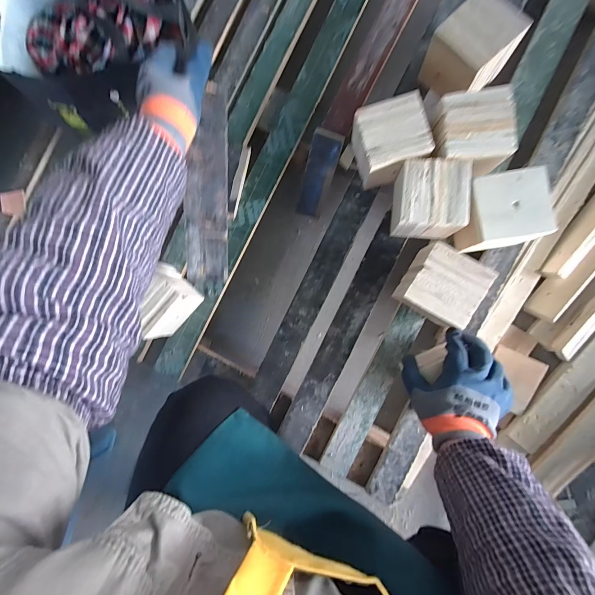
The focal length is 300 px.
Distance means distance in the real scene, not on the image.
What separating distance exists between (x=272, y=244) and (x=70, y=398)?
1.695 ft

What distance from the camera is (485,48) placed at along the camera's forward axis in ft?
1.403

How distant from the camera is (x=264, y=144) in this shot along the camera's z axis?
0.554 meters

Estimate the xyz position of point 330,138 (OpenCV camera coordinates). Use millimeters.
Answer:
(58, -281, 524)

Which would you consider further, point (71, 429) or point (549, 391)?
point (549, 391)

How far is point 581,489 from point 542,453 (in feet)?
0.418

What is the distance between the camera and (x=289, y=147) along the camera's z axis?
1.787 ft

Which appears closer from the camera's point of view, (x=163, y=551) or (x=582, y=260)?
(x=163, y=551)

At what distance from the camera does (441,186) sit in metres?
0.432

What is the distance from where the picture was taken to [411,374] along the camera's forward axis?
1.393 ft

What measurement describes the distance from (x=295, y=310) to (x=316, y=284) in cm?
6.0

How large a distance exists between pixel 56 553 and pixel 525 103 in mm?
754

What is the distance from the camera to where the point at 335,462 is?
0.525 meters

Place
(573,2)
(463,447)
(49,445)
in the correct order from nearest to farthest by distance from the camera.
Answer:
(49,445) < (463,447) < (573,2)

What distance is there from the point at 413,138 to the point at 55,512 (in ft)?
1.765

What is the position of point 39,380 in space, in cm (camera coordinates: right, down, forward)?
(-15.8, 5.0, 17.9)

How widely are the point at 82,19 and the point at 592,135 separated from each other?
2.821 ft

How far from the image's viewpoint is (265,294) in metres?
0.679

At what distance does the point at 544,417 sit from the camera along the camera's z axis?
1.908 feet

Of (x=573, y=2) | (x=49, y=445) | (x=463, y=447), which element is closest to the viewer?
(x=49, y=445)

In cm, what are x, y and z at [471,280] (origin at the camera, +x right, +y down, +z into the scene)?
(24.0, -2.4, 42.7)

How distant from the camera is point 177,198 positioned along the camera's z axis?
31.4 cm

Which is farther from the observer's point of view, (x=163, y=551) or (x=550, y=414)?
(x=550, y=414)
